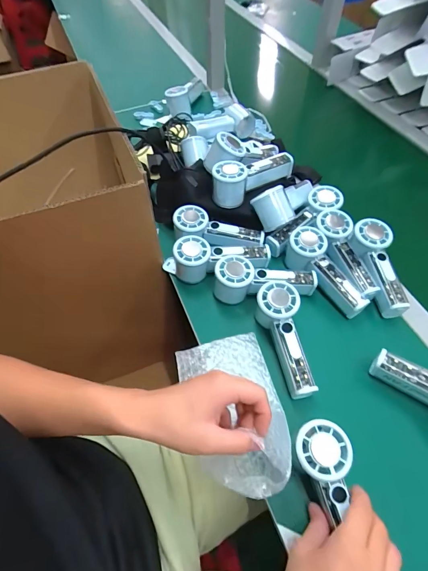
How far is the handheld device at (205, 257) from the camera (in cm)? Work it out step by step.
Endpoints: (172, 254), (267, 267)
Real span ~ 15.6 cm
Apparent span = sqrt((267 - 172)**2 + (267 - 254)**2) = 96 px
Focal length ~ 320 px
Depth = focal length * real span / apparent span = 320 * 15.6 / 96 = 52.0 cm
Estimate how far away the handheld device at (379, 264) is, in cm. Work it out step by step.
Endpoints: (362, 219), (404, 312)
Real span ~ 15.7 cm
Apparent span = sqrt((404 - 362)**2 + (312 - 219)**2) = 102 px
Depth = focal length * real span / apparent span = 320 * 15.7 / 102 = 49.3 cm
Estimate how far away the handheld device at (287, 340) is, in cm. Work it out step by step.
Endpoints: (273, 281), (295, 399)
Real span ~ 16.8 cm
Apparent span = sqrt((295 - 273)**2 + (399 - 281)**2) = 120 px
Depth = focal length * real span / apparent span = 320 * 16.8 / 120 = 44.8 cm
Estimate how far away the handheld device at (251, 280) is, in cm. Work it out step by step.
Endpoints: (214, 279), (317, 279)
Real span ~ 16.0 cm
Apparent span = 317 - 214 = 103 px
Depth = focal length * real span / apparent span = 320 * 16.0 / 103 = 49.7 cm
